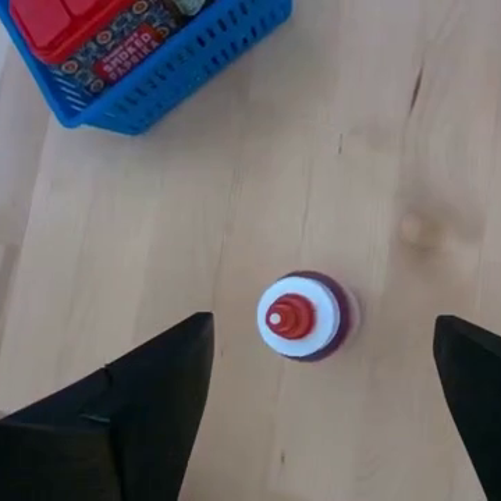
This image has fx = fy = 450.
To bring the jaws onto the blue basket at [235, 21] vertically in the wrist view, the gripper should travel 0.091 m up.
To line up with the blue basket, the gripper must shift left.
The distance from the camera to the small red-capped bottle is 0.150 m.
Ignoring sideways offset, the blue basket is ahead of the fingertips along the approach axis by 0.173 m.
